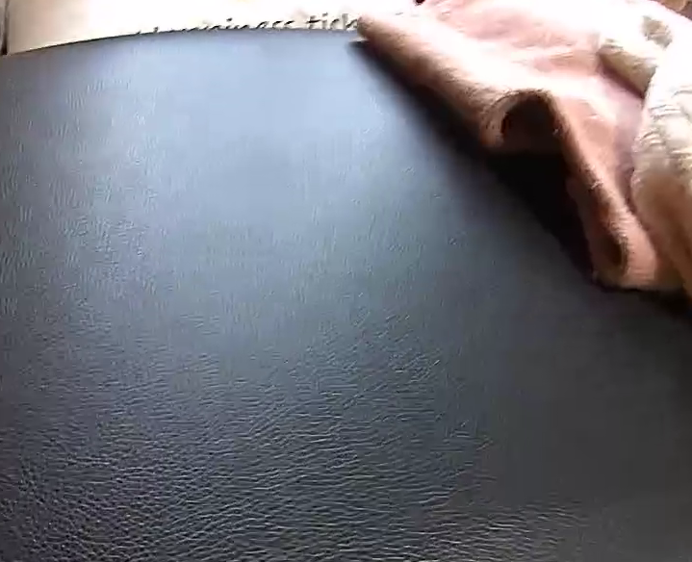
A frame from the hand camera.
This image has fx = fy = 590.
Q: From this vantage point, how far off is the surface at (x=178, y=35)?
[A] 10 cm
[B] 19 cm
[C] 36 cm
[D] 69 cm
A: C
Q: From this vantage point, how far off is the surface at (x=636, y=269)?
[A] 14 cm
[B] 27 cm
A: B
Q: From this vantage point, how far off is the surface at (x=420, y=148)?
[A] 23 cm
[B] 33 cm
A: B
